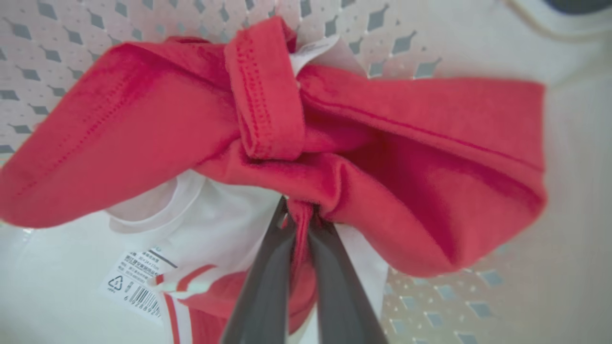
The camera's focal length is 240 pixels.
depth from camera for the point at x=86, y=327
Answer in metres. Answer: ~0.136 metres
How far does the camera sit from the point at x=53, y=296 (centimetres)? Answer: ~13.3 centimetres
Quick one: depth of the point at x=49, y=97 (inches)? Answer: ~4.0 inches
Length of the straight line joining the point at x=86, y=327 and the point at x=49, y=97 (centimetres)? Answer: ~13.9 centimetres
